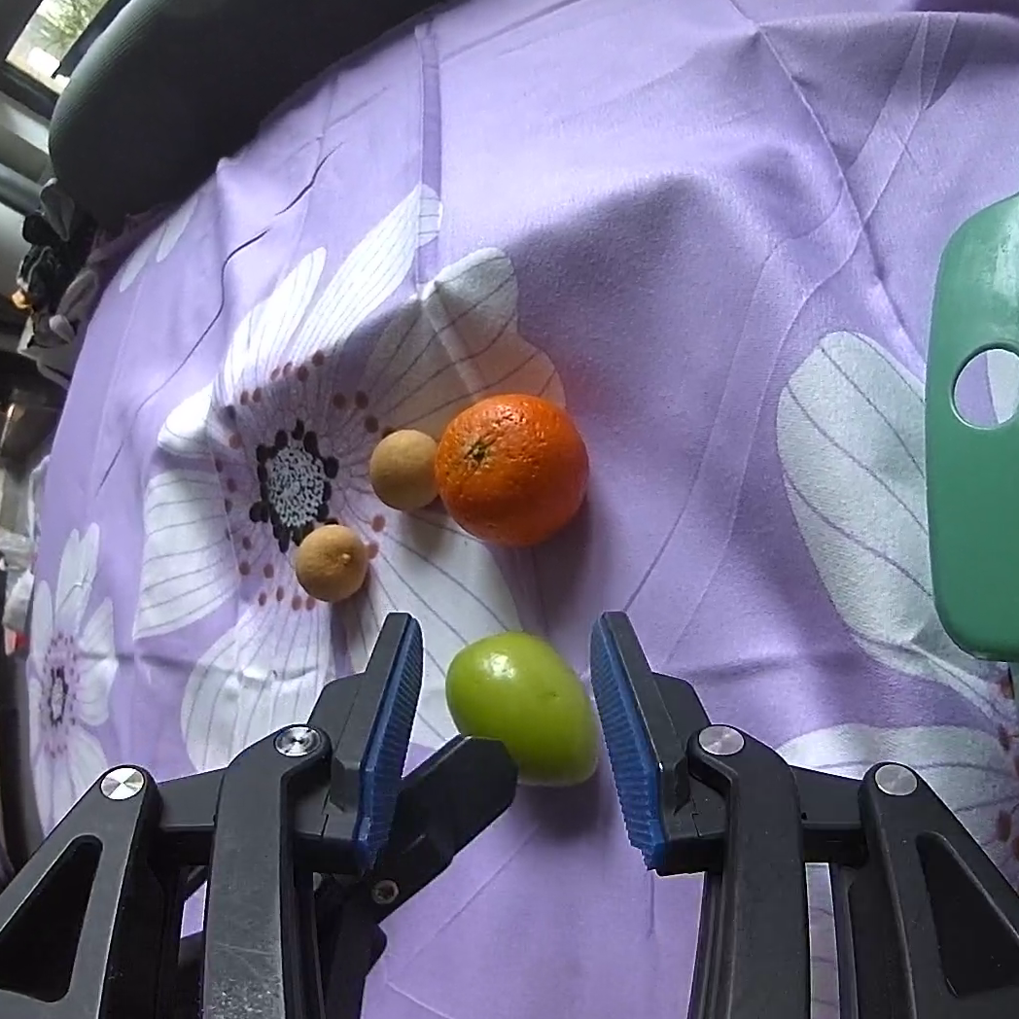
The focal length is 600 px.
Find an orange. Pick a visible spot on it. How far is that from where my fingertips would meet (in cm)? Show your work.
Where the fingertips would meet: at (509, 640), depth ≈ 12.9 cm
Orange: at (509, 463), depth ≈ 15.3 cm
Forward = object depth − fingertip depth = 15.3 − 12.9 = 2.4 cm
Right of the fingertips ≈ 0.0 cm
Down from the fingertips ≈ -3.9 cm
Total distance = √(forward² + right² + down²) = √(2.4² + 0.0² + (-3.9)²) = 4.6 cm
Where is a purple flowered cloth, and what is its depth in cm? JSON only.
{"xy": [666, 182], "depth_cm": 15.7}
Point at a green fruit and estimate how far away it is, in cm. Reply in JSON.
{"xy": [515, 691], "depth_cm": 13.5}
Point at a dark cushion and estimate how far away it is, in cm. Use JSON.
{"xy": [202, 33], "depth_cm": 38.2}
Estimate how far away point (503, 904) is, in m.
0.138
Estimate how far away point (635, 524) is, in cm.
16.3
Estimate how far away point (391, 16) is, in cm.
37.6
